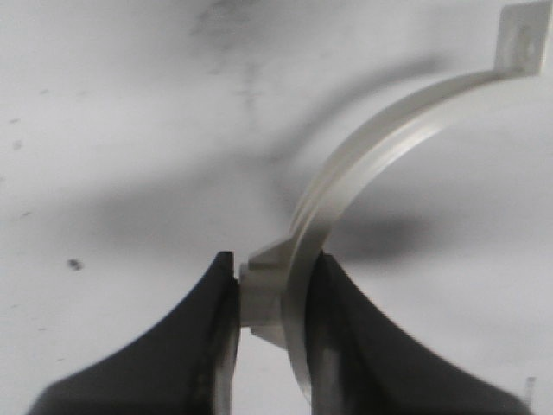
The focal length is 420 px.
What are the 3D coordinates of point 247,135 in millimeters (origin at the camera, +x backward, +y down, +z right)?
(-146, -18, -10)

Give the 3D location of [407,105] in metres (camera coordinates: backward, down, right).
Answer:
(-0.117, -0.023, 0.036)

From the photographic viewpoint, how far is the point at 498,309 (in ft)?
0.590

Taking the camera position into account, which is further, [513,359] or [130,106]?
[513,359]

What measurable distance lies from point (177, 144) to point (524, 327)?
164 mm

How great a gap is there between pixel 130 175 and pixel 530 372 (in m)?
0.193

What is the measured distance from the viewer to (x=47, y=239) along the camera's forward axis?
152mm

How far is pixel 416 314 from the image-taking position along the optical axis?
0.177 m

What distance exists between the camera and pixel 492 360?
189 mm

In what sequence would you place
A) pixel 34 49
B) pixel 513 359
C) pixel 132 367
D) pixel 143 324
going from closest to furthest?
pixel 132 367, pixel 34 49, pixel 143 324, pixel 513 359

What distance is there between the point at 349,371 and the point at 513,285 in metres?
0.129

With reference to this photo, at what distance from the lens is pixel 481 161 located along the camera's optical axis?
0.157 metres

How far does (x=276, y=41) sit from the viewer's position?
0.137 m

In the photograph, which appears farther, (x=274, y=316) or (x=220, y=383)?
(x=274, y=316)

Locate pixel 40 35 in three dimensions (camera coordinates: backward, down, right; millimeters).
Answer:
(-130, -47, -72)

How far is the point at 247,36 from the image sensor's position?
136 mm

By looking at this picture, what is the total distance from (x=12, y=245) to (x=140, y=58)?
81 mm

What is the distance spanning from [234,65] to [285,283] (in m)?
0.071

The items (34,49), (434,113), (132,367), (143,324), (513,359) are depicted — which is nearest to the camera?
(132,367)

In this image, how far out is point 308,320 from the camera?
11.9 cm

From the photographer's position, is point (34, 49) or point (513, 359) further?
point (513, 359)

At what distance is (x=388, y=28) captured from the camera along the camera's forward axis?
0.139 metres

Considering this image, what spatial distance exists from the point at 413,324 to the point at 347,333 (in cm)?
10.9
